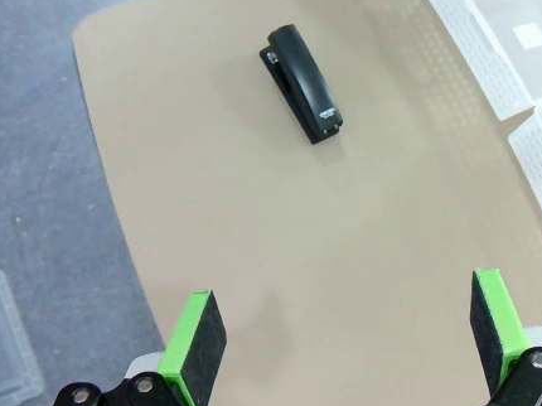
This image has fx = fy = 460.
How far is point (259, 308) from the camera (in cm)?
41.1
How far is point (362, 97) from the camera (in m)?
0.50
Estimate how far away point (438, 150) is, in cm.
49.4
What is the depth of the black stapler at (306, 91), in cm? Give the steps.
True size ≈ 11.9 cm
Endpoints: (272, 32), (331, 136)
Size in the image = √((331 − 272)² + (136 − 32)²) = 120 px
Distance from the camera = focal length × true size ÷ size in the image = 460 × 11.9 ÷ 120 = 45.6 cm
